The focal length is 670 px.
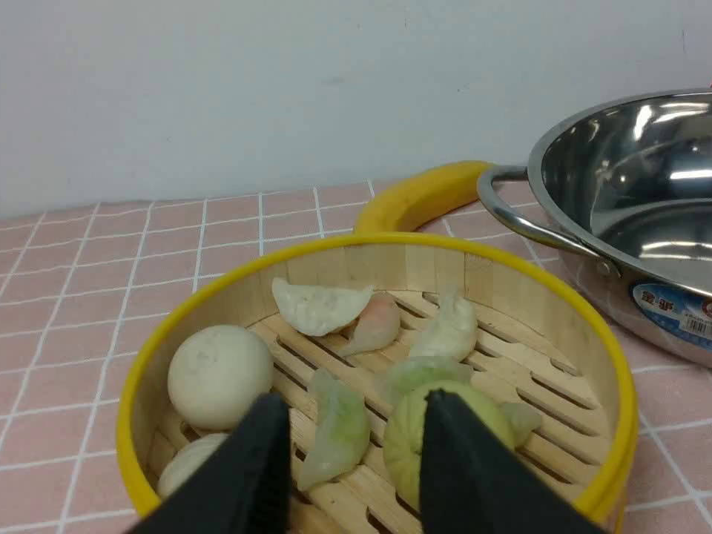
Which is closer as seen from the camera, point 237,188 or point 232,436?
point 232,436

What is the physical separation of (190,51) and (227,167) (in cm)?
9.8

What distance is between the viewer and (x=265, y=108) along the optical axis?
54.0cm

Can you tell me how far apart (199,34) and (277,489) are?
1.538ft

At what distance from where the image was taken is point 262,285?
382mm

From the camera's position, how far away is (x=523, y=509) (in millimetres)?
78

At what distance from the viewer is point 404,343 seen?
371mm

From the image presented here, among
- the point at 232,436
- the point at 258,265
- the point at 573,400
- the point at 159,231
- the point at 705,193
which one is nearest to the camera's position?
the point at 232,436

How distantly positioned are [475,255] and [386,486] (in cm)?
14.9

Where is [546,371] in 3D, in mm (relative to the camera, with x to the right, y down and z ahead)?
(97, 53, 343)

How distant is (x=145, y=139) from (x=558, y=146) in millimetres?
324

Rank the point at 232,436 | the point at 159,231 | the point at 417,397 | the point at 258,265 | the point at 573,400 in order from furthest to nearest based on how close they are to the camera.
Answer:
the point at 159,231 > the point at 258,265 > the point at 573,400 > the point at 417,397 > the point at 232,436

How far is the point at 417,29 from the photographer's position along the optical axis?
51.4cm

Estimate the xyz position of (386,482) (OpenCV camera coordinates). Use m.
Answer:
(0.013, 0.093, 0.289)

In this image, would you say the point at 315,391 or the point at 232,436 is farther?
the point at 315,391

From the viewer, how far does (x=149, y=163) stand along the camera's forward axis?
559 millimetres

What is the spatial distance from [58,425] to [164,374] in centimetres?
7.7

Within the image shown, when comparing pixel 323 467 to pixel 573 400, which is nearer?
pixel 323 467

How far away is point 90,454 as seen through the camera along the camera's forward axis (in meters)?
0.333

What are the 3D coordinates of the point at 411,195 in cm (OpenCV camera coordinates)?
(4.0, -5.2, 48.5)

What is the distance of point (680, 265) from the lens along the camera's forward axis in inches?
16.88

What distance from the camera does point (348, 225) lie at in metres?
0.514

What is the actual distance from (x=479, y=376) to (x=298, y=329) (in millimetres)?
102
